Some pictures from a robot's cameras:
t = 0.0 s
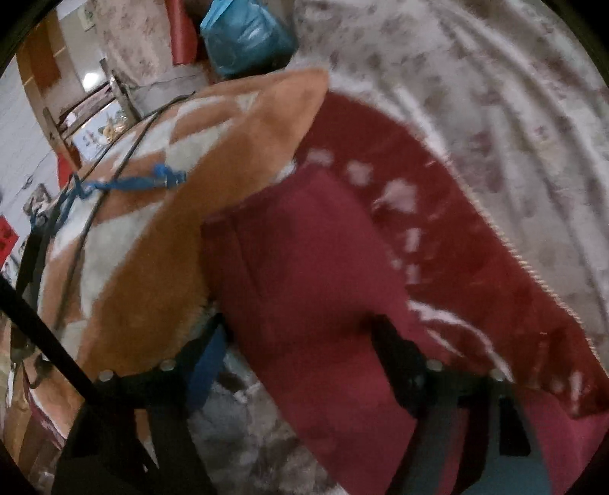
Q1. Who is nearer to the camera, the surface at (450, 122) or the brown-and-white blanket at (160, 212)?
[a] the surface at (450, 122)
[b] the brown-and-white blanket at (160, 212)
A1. [b]

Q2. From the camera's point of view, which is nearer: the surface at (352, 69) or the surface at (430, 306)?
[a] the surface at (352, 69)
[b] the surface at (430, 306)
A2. [b]

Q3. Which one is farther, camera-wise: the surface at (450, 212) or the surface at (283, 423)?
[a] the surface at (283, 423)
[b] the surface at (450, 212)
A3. [b]

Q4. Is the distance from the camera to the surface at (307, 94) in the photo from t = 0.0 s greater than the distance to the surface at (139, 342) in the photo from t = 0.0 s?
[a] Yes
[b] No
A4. [a]

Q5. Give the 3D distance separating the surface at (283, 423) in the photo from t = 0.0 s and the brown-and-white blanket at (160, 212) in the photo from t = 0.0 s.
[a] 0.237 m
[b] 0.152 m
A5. [b]

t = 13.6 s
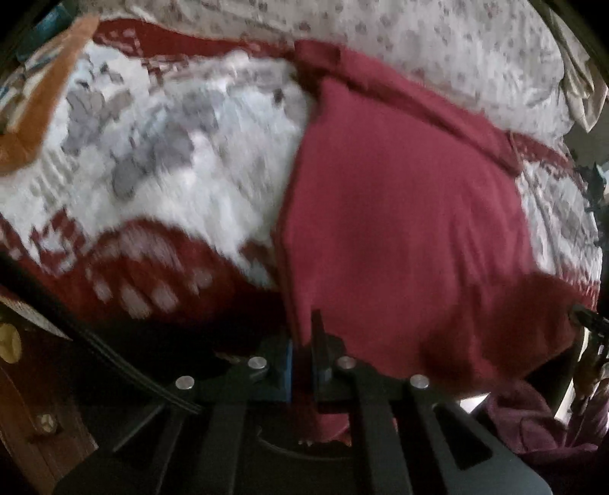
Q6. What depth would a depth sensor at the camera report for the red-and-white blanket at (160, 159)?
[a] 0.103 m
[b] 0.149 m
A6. [b]

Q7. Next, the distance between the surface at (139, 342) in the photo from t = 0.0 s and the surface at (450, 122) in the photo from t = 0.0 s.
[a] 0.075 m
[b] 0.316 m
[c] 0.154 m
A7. [b]

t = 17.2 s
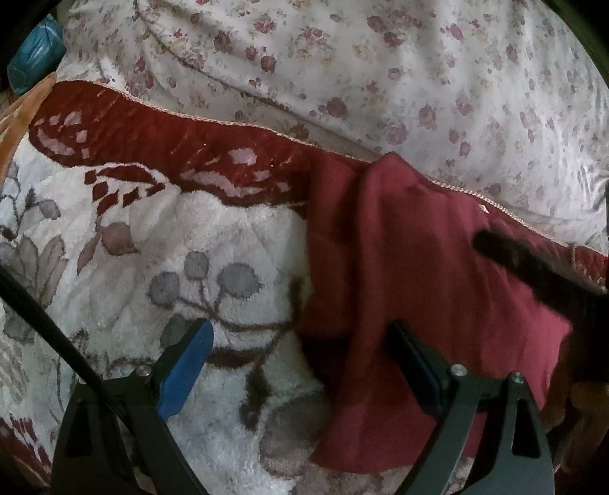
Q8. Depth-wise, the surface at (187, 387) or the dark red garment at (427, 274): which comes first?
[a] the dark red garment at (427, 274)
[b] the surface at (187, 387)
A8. [b]

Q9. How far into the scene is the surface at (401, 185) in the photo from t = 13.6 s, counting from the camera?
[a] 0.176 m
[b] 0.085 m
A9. [a]

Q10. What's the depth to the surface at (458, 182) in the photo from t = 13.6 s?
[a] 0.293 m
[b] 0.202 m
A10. [b]

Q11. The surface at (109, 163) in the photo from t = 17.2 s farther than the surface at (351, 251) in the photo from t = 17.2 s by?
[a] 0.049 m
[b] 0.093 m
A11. [a]

